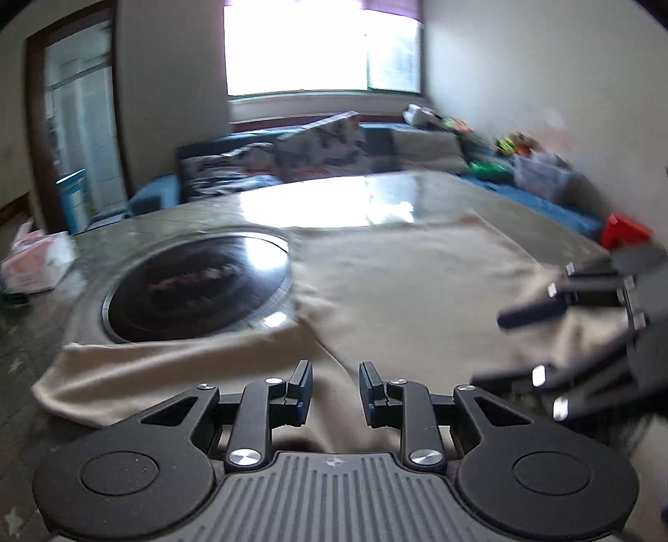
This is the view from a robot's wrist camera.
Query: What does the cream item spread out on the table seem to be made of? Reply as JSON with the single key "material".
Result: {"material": "fabric"}
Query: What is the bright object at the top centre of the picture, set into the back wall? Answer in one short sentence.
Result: It is a window with bright light coming through it.
Query: How much is the distance from the cream shirt near (401, 284) to the spot at (129, 390)?
Result: Straight line: 24.9 cm.
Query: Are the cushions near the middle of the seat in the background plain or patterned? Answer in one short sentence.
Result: They are patterned, with a mix of light and dark markings.
